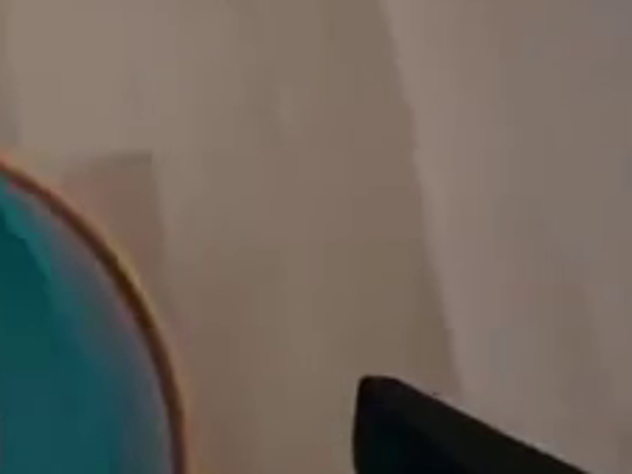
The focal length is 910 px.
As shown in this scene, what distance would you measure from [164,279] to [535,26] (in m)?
0.15

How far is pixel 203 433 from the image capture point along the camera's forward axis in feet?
0.91

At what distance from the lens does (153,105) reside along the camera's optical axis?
0.30m

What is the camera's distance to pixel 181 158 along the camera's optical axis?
300 millimetres

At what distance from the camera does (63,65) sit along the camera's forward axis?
0.30 metres

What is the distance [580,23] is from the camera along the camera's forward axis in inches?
13.22

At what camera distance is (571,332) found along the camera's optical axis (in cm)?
30.8

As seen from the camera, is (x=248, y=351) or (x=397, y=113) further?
(x=397, y=113)

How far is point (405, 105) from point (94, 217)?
110 mm

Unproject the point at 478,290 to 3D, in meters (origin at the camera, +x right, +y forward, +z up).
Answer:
(0.049, 0.306, -0.017)

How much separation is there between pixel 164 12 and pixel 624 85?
15.5 centimetres

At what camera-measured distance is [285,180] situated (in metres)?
0.30

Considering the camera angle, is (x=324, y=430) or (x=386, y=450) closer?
(x=386, y=450)

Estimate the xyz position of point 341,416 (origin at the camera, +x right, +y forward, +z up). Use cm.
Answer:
(0.7, 28.8, -5.5)

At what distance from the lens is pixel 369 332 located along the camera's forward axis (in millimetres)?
296

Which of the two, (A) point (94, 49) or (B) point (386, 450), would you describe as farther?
(A) point (94, 49)

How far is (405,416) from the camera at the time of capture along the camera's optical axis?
0.313 feet

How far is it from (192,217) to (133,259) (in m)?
0.02

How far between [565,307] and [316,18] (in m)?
0.12

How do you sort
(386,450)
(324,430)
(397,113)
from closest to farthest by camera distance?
(386,450) < (324,430) < (397,113)

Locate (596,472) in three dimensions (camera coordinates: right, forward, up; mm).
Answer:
(82, 298, -71)

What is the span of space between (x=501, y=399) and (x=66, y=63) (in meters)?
0.18

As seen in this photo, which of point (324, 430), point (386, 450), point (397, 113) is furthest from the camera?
point (397, 113)
